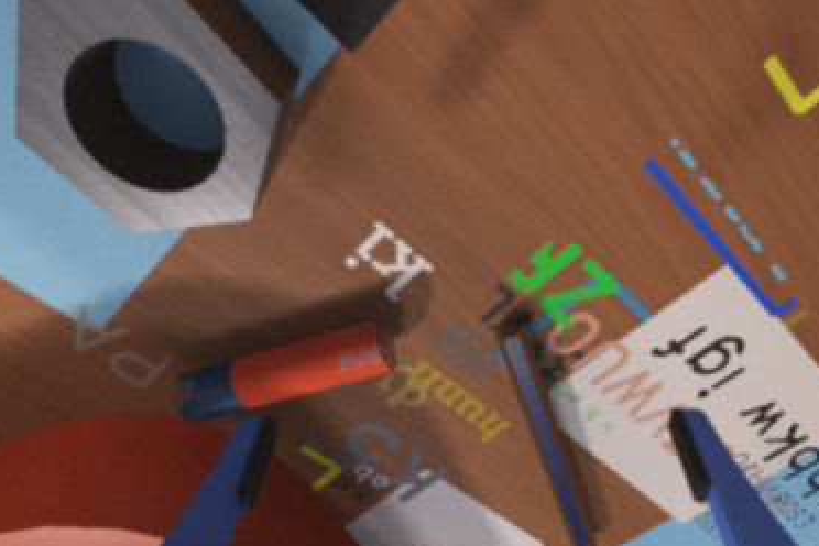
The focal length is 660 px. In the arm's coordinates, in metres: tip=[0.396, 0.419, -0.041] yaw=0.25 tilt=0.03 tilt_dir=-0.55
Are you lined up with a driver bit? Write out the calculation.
Driver bit: at (547, 432)
Going straight down, the gripper lands at: (468, 300)
Error right in the picture ≈ 0.017 m
Error up in the picture ≈ -0.031 m
Picture right, in the arm's axes = (cos(yaw), sin(yaw)) = (cos(0.25), sin(0.25)) = (0.969, 0.247)
Picture up, in the arm's axes = (-sin(yaw), cos(yaw)) = (-0.247, 0.969)
Move = error right · picture right + error up · picture up = 0.017 · (0.969, 0.247) + (-0.031) · (-0.247, 0.969) = (0.024, -0.026) m
Goal = tip + move = (0.396, 0.419) + (0.024, -0.026) = (0.420, 0.393) m
Length of the move = √(0.024² + (-0.026)²) = 0.035 m
Lined up (within 0.02 m)? 0.035 ≥ 0.02, so no
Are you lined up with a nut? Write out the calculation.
Nut: at (100, 119)
Going straight down, the gripper lands at: (468, 300)
Error right in the picture ≈ -0.054 m
Error up in the picture ≈ 0.040 m
Picture right, in the arm's axes = (cos(yaw), sin(yaw)) = (cos(0.25), sin(0.25)) = (0.969, 0.247)
Picture up, in the arm's axes = (-sin(yaw), cos(yaw)) = (-0.247, 0.969)
Move = error right · picture right + error up · picture up = -0.054 · (0.969, 0.247) + 0.040 · (-0.247, 0.969) = (-0.062, 0.025) m
Goal = tip + move = (0.396, 0.419) + (-0.062, 0.025) = (0.334, 0.444) m
Length of the move = √((-0.062)² + 0.025²) = 0.067 m
Lined up (within 0.02 m)? 0.067 ≥ 0.02, so no
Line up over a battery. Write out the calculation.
Battery: at (285, 373)
Going straight down, the gripper lands at: (468, 300)
Error right in the picture ≈ -0.036 m
Error up in the picture ≈ -0.009 m
Picture right, in the arm's axes = (cos(yaw), sin(yaw)) = (cos(0.25), sin(0.25)) = (0.969, 0.247)
Picture up, in the arm's axes = (-sin(yaw), cos(yaw)) = (-0.247, 0.969)
Move = error right · picture right + error up · picture up = -0.036 · (0.969, 0.247) + (-0.009) · (-0.247, 0.969) = (-0.033, -0.018) m
Goal = tip + move = (0.396, 0.419) + (-0.033, -0.018) = (0.363, 0.401) m
Length of the move = √((-0.033)² + (-0.018)²) = 0.038 m
Lined up already (within 0.02 m)? 0.038 ≥ 0.02, so no
